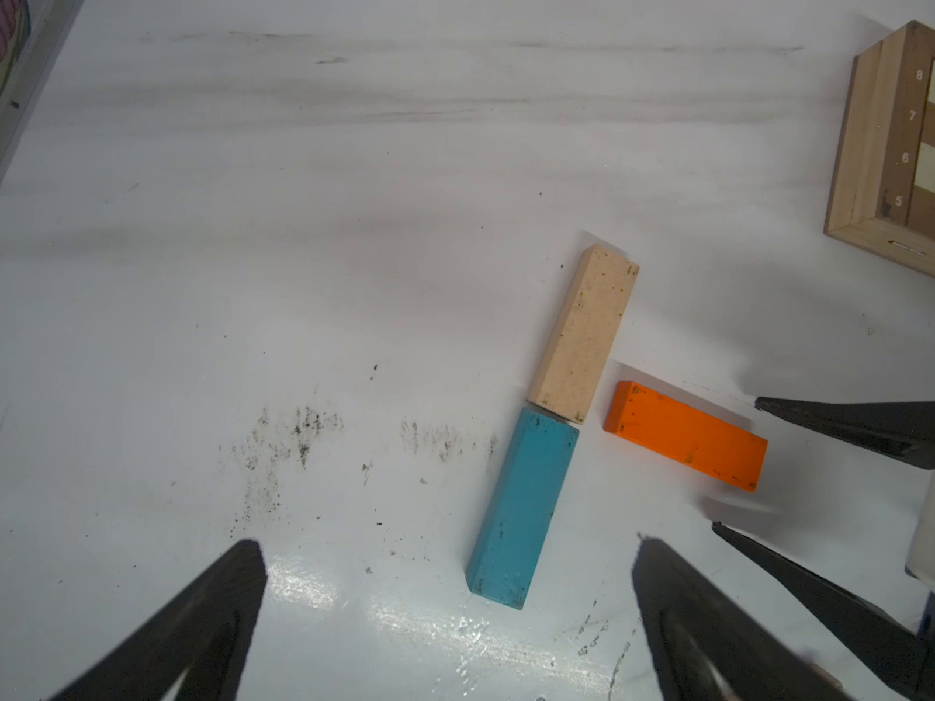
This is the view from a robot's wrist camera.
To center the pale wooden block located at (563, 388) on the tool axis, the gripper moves 2.3in to the right and 1.0in down.
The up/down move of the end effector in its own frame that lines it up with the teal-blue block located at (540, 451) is 2.0in down.
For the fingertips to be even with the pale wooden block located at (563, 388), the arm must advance 4.4in.
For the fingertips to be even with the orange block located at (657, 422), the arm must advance 4.3in.
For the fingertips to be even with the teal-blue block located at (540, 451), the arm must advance 3.7in.
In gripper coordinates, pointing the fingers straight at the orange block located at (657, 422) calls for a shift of 4.4in to the right and 1.7in down.
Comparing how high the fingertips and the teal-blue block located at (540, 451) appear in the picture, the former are lower.
